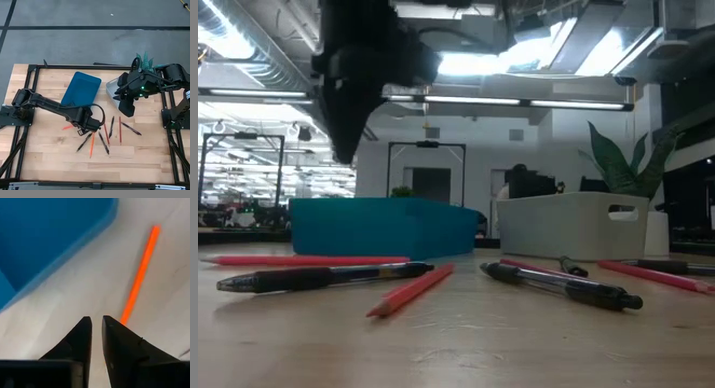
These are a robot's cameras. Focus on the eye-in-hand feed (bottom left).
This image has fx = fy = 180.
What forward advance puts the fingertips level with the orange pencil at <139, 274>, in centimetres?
8.5 centimetres

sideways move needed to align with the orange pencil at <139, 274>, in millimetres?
53 millimetres to the right

